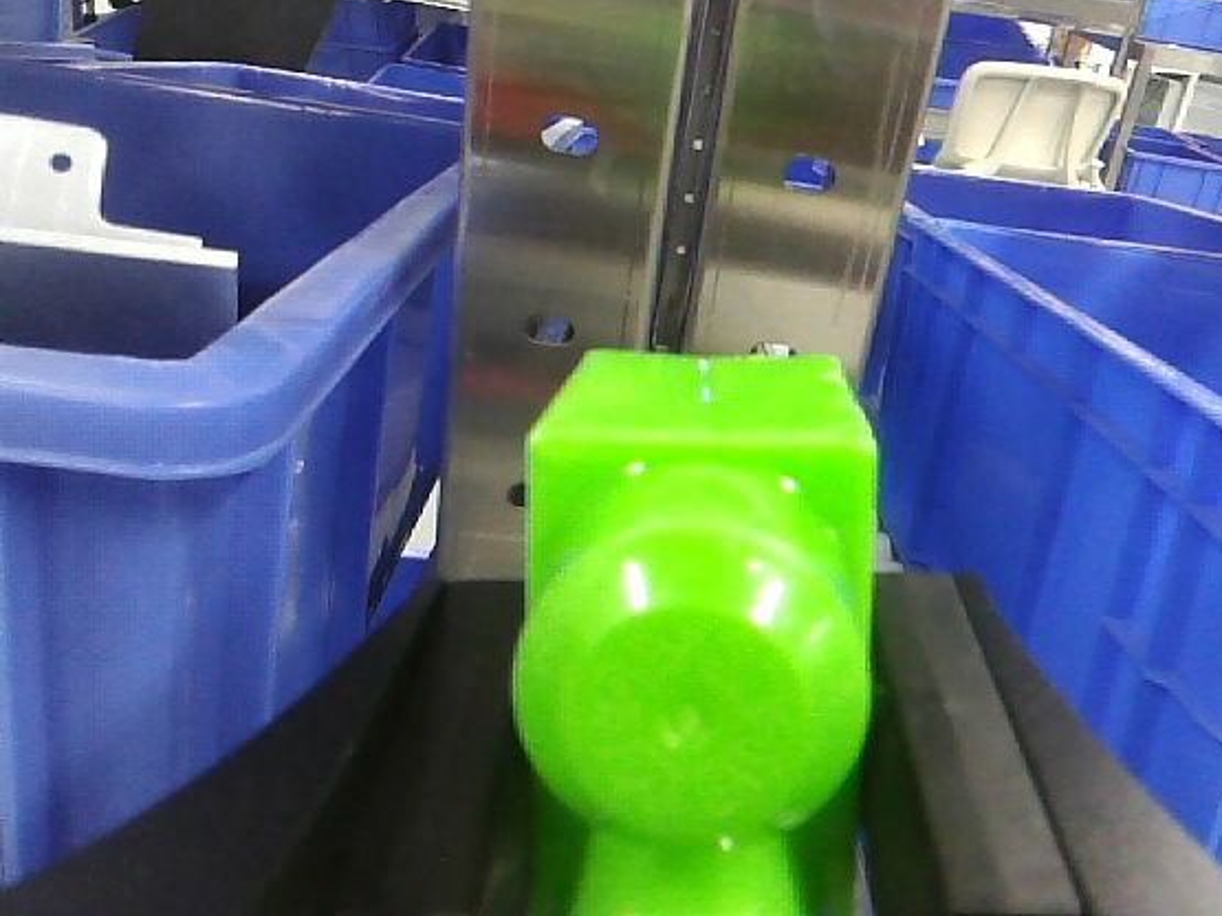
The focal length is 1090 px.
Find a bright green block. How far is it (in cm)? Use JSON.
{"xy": [692, 679], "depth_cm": 8.2}
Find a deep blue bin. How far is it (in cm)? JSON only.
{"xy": [208, 509], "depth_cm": 19.7}
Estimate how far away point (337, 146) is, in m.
0.614
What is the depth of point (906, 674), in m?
0.093
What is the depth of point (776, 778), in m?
0.085
